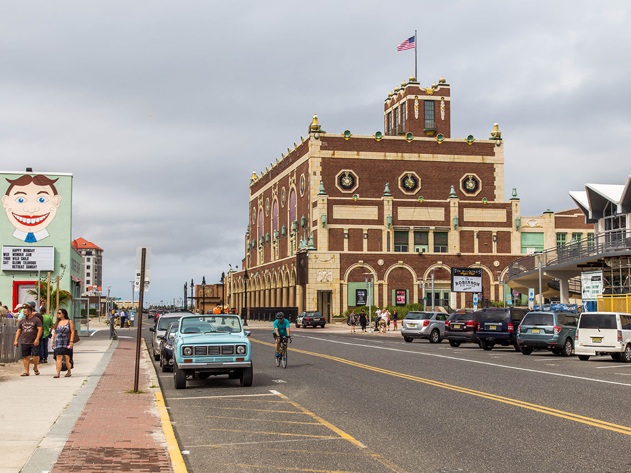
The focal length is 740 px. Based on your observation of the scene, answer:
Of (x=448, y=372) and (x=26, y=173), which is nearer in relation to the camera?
(x=448, y=372)

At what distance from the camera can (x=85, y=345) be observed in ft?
110

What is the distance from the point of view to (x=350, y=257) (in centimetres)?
7844

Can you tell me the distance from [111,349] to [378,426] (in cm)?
2211

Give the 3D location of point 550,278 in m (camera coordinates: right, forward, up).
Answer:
(17.94, 56.71, -3.23)

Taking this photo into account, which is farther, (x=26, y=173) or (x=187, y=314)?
(x=26, y=173)

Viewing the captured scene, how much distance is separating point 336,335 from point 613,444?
136ft

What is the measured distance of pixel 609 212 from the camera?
53493 mm

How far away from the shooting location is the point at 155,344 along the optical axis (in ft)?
82.2

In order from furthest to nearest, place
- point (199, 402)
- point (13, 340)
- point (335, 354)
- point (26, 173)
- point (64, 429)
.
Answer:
1. point (26, 173)
2. point (335, 354)
3. point (13, 340)
4. point (199, 402)
5. point (64, 429)

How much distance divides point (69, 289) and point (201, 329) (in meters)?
23.7

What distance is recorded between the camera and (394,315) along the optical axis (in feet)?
205

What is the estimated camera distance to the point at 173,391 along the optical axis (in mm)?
15856

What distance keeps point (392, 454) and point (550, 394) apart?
6666 mm

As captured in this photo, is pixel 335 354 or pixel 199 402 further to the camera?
pixel 335 354

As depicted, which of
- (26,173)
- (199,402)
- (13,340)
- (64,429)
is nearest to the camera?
(64,429)

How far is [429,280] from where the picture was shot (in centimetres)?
7870

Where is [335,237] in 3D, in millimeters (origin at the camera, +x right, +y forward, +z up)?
(2118, 78627, -120)

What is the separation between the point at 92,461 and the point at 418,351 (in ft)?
74.1

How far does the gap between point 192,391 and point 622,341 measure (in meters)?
15.3

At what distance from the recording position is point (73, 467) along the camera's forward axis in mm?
7903

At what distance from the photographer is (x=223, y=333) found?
1669 cm

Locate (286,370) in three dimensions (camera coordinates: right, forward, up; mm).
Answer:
(-810, 20421, -3699)
